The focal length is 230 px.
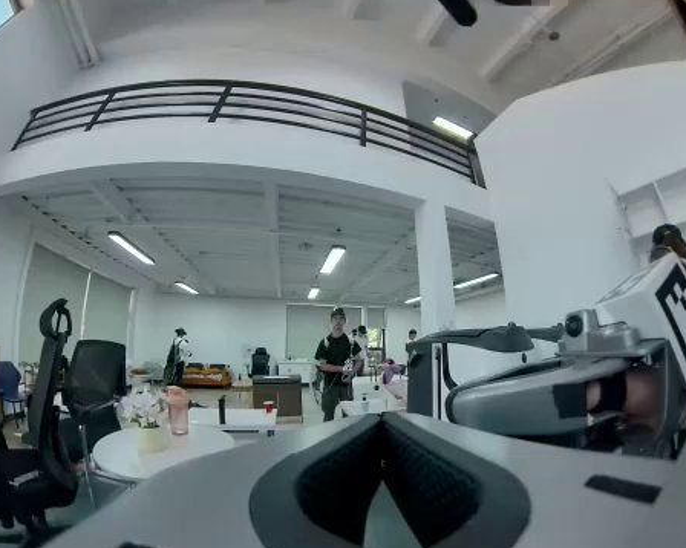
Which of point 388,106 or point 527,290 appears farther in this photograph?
point 388,106

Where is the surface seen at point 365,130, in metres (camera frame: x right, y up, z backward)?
(0.207, 1.612, -2.423)

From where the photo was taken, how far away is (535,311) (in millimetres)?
1752

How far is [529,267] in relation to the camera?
6.173ft

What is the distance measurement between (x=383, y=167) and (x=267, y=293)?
171.12 inches

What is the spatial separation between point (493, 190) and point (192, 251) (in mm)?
4713

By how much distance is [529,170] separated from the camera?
6.294 feet

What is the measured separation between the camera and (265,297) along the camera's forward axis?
5701 mm

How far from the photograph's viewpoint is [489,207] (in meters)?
2.434

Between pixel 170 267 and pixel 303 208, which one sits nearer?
pixel 303 208

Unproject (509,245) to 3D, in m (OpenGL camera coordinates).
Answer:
(1.797, 0.365, -2.149)

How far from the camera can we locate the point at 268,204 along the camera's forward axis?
2.559m

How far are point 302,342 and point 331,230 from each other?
3.065 metres

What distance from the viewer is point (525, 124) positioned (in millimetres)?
1914

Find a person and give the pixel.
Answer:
(336, 358)

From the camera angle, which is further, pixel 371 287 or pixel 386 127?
pixel 371 287

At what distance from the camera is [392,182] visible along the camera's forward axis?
2120mm

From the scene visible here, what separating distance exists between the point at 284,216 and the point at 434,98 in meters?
3.590
